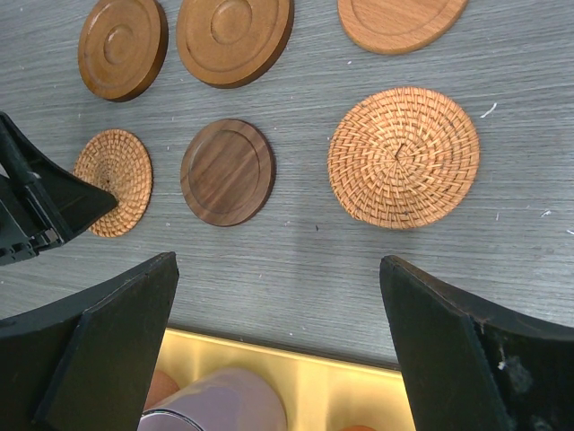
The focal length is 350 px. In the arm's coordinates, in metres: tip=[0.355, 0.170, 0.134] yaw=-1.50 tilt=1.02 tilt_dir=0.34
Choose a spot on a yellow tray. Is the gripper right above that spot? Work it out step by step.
Yellow tray: at (327, 395)
Where the gripper would land: (343, 257)
Error right in the picture ≈ -0.013 m
Error up in the picture ≈ -0.101 m
Picture right, in the arm's axes = (cos(yaw), sin(yaw)) = (cos(-1.50), sin(-1.50)) = (0.071, -0.997)
Picture up, in the arm's axes = (-sin(yaw), cos(yaw)) = (0.997, 0.071)
Move = error right × picture right + error up × picture up = -0.013 × (0.071, -0.997) + (-0.101) × (0.997, 0.071) = (-0.102, 0.006) m
Target = tip + move = (0.355, 0.170) + (-0.102, 0.006) = (0.253, 0.176) m
Length of the move = √((-0.102)² + 0.006²) = 0.102 m
Lined up (within 0.02 m)? 0.102 ≥ 0.02, so no
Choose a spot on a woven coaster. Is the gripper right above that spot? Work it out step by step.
Woven coaster: at (405, 150)
Where the gripper would land: (343, 257)
Error right in the picture ≈ 0.046 m
Error up in the picture ≈ 0.072 m
Picture right, in the arm's axes = (cos(yaw), sin(yaw)) = (cos(-1.50), sin(-1.50)) = (0.071, -0.997)
Picture up, in the arm's axes = (-sin(yaw), cos(yaw)) = (0.997, 0.071)
Move = error right × picture right + error up × picture up = 0.046 × (0.071, -0.997) + 0.072 × (0.997, 0.071) = (0.075, -0.041) m
Target = tip + move = (0.355, 0.170) + (0.075, -0.041) = (0.430, 0.129) m
Length of the move = √(0.075² + (-0.041)²) = 0.085 m
Lined up (within 0.02 m)? 0.085 ≥ 0.02, so no
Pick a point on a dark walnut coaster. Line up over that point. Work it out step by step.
Dark walnut coaster: at (228, 166)
Where the gripper would land: (343, 257)
Error right in the picture ≈ -0.093 m
Error up in the picture ≈ 0.074 m
Picture right, in the arm's axes = (cos(yaw), sin(yaw)) = (cos(-1.50), sin(-1.50)) = (0.071, -0.997)
Picture up, in the arm's axes = (-sin(yaw), cos(yaw)) = (0.997, 0.071)
Move = error right × picture right + error up × picture up = -0.093 × (0.071, -0.997) + 0.074 × (0.997, 0.071) = (0.067, 0.098) m
Target = tip + move = (0.355, 0.170) + (0.067, 0.098) = (0.422, 0.268) m
Length of the move = √(0.067² + 0.098²) = 0.119 m
Lined up before moving (within 0.02 m)? 0.119 ≥ 0.02, so no
